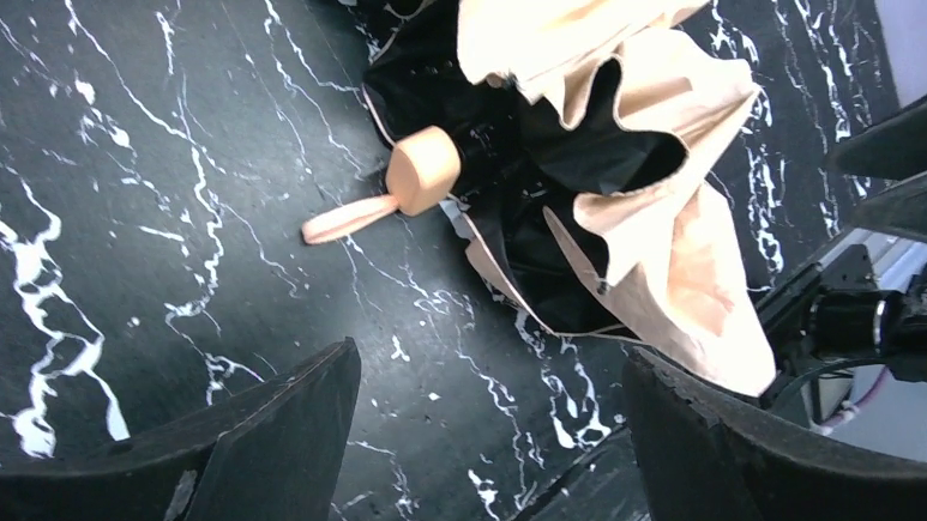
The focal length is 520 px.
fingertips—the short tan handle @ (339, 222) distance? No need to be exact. 0.14 m
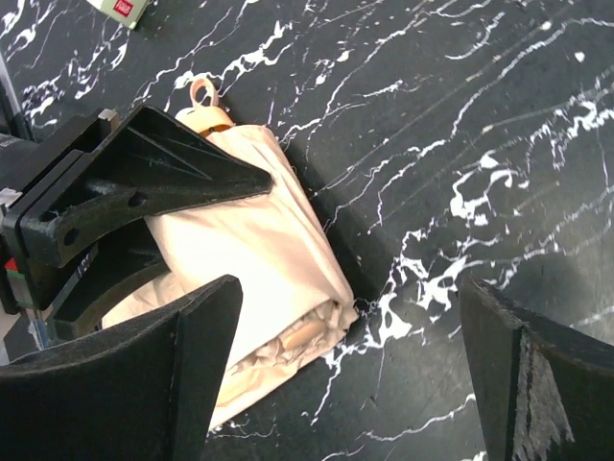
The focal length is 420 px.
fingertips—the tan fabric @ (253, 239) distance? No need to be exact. 0.08 m
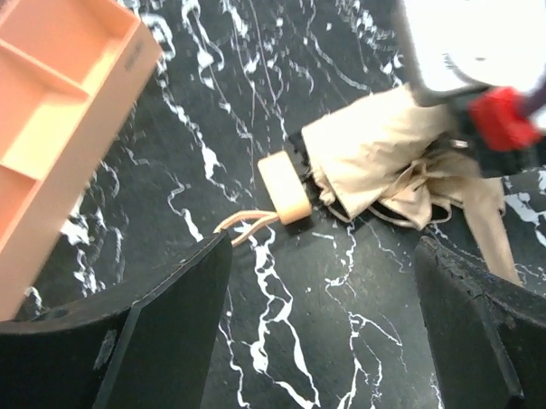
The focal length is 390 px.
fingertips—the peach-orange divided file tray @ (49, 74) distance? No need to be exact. 0.29 m
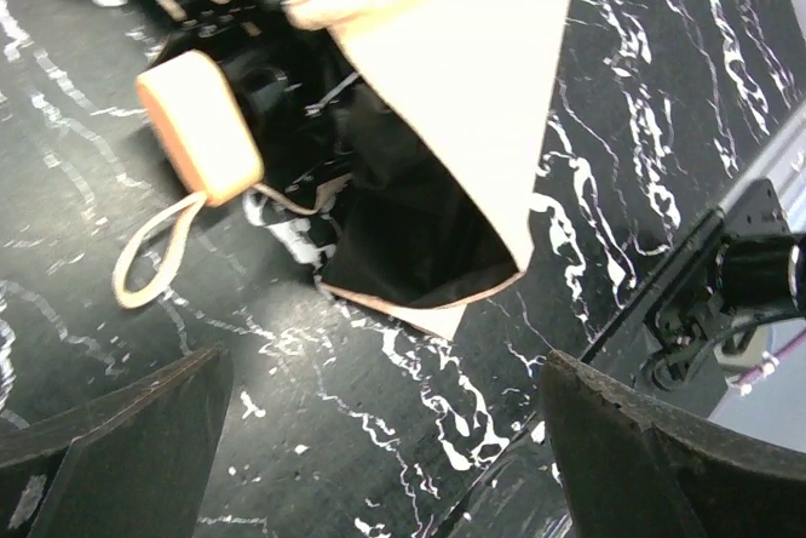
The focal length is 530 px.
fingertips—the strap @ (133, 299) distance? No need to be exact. 0.13 m
